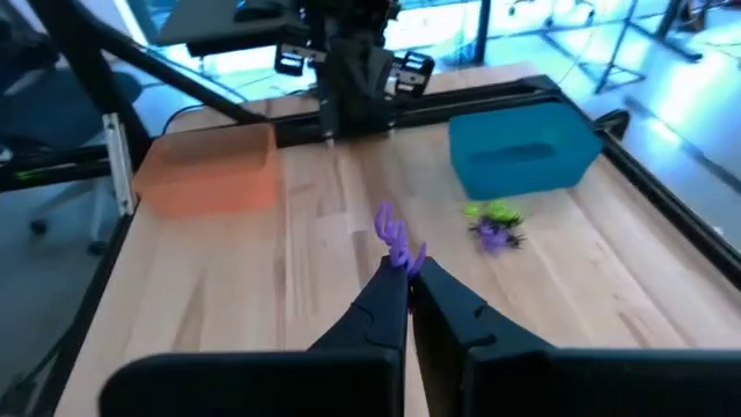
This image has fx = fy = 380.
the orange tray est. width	19.3 cm
